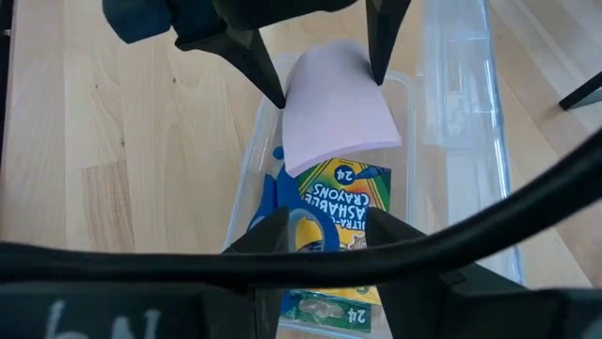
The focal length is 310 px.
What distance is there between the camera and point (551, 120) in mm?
311

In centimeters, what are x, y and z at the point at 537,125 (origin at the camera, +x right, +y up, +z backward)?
(24.1, 4.5, -30.6)

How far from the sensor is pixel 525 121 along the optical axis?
307 millimetres

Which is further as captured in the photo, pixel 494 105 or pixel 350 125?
pixel 494 105

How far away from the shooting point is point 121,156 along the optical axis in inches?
10.17

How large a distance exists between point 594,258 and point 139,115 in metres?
0.409

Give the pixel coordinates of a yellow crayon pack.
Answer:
[343,201]

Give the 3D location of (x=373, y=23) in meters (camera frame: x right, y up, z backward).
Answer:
(0.041, 0.081, -0.169)

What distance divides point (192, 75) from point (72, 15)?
0.154 meters

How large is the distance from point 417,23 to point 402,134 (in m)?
0.157

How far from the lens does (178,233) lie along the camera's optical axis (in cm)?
23.5

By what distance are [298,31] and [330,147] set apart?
21.6 centimetres

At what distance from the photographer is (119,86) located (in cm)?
28.8

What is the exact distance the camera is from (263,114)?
0.286 metres

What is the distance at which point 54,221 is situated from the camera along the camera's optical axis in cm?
23.2

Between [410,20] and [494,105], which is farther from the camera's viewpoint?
[410,20]

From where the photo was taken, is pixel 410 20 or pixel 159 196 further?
pixel 410 20

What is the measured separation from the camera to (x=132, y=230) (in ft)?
0.768
